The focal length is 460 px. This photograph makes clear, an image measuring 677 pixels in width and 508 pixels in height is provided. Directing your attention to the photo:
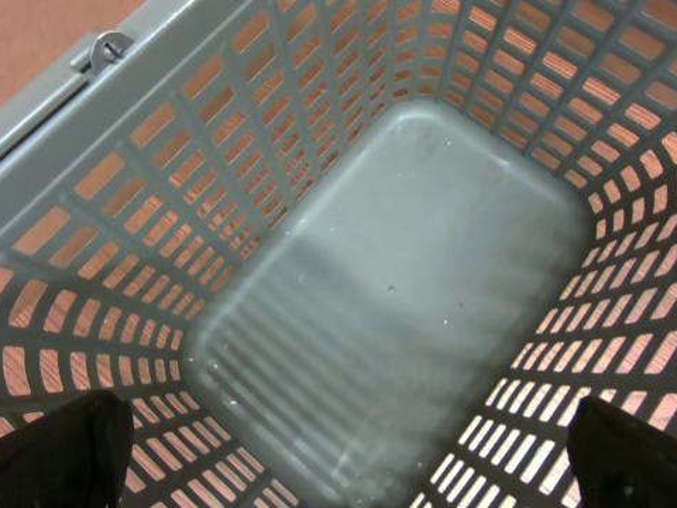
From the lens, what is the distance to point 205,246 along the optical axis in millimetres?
300

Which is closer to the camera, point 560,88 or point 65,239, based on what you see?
point 65,239

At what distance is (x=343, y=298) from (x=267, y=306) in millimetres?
60

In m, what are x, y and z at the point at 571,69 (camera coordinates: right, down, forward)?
(0.148, -0.116, 0.286)

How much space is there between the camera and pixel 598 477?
0.085 metres

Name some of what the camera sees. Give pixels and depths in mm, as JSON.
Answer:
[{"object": "grey basket", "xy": [61, 212], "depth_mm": 186}]

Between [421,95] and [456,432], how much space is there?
0.893 ft

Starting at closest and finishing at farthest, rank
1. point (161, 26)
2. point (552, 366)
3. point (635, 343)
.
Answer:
point (161, 26) → point (635, 343) → point (552, 366)

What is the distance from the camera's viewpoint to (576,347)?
275 millimetres

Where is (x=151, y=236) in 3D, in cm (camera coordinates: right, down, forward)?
(-10.0, -0.9, 24.7)

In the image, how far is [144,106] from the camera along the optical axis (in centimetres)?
18.5

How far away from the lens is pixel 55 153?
0.165 metres

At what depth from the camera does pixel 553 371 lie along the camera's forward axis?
0.279 meters

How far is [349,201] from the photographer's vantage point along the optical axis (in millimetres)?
381

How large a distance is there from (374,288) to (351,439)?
113mm

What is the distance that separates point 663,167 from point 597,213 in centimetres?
7.8

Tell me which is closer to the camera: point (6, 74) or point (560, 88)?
point (560, 88)

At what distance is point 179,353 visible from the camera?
0.349 meters
